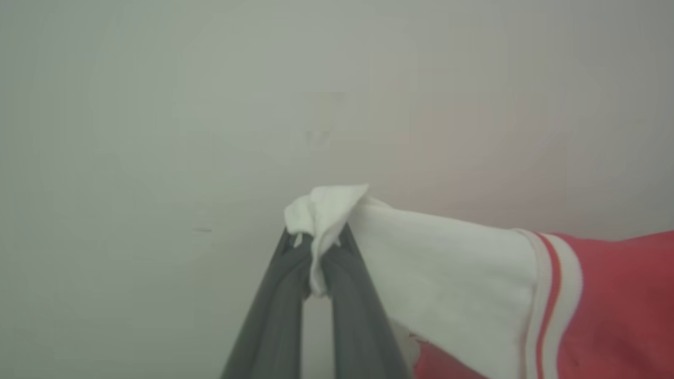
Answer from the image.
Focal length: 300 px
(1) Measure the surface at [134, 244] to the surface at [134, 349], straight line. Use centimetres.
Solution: About 14.3cm
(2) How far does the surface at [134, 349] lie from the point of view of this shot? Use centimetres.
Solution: About 34.9cm
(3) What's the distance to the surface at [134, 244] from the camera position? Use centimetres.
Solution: About 31.1cm
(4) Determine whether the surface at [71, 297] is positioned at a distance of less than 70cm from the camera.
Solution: Yes
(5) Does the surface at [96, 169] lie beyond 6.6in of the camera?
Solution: Yes
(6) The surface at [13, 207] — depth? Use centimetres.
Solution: About 28.3cm
